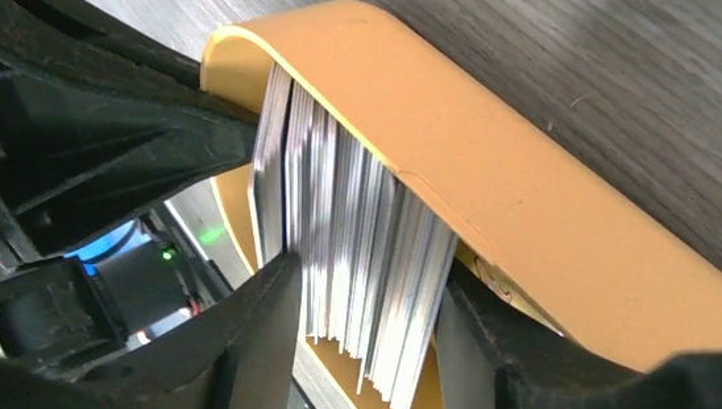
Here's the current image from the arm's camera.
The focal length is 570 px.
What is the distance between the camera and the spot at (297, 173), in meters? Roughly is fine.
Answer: 0.15 meters
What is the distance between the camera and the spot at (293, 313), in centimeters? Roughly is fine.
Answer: 13 centimeters
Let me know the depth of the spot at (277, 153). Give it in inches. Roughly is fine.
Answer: 6 inches
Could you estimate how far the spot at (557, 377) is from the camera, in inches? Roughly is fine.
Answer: 3 inches
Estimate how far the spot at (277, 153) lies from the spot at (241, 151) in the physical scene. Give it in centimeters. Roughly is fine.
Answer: 3 centimeters
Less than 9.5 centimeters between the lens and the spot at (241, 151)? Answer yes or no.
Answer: No
